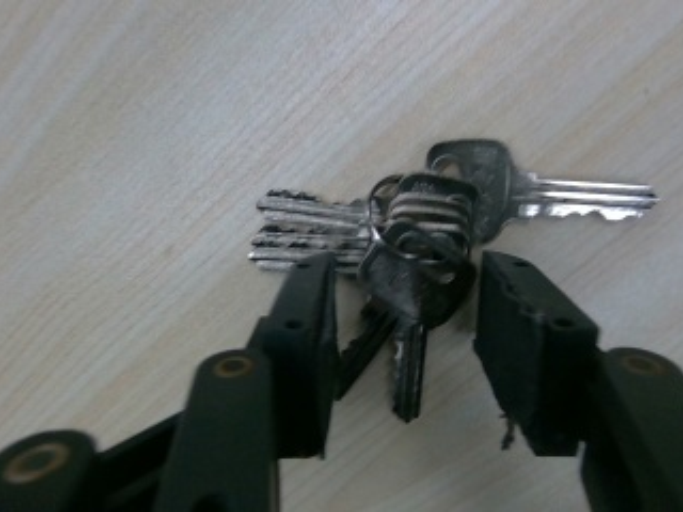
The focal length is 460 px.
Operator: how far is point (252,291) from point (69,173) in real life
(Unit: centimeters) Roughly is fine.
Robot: 5 cm or so.
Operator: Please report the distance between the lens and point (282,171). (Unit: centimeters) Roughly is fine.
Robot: Close to 11 cm.
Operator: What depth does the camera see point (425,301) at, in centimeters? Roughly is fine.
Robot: It's roughly 10 cm from the lens.
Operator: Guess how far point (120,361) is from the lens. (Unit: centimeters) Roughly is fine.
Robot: I'd estimate 13 cm.
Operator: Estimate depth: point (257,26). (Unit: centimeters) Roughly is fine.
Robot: That's 11 cm.
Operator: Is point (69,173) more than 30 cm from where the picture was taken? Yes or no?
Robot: no
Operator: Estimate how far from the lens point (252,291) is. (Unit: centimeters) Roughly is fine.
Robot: Depth: 12 cm.
